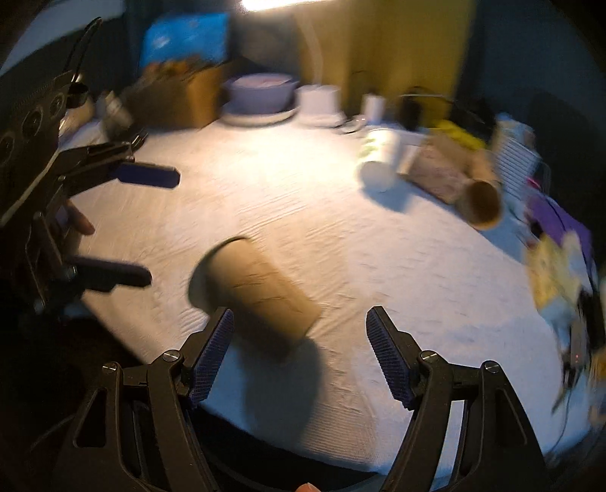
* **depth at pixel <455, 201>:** 28.5 centimetres
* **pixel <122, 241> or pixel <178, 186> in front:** pixel <122, 241>
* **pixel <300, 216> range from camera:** 27.3 centimetres
